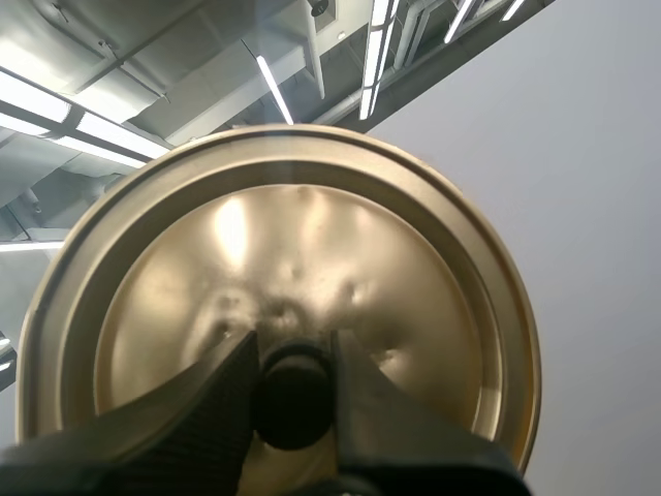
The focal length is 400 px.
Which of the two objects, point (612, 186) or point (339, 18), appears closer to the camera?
point (612, 186)

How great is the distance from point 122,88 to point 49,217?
0.989 meters

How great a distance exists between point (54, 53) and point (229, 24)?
0.877m

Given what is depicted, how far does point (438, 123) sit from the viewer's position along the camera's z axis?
382 mm

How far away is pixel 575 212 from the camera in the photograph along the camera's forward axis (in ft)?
1.311

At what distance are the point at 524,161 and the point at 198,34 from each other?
229.1cm

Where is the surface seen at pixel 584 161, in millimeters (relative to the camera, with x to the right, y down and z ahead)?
(242, -82, 390)

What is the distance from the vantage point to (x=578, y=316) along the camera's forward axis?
0.416 m

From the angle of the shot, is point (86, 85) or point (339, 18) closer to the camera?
point (86, 85)

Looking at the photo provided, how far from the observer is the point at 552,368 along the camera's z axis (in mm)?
420

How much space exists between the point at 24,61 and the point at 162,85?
2.303 ft

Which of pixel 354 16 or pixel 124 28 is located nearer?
pixel 124 28

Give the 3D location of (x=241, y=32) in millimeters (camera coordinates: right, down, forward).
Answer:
(-561, -1236, 2312)

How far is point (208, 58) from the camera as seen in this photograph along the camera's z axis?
240.5cm

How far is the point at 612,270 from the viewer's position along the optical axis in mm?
410

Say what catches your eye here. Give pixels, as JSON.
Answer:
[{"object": "lid", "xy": [298, 249]}]

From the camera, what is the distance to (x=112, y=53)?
2.040 meters

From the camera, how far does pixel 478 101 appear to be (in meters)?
0.380
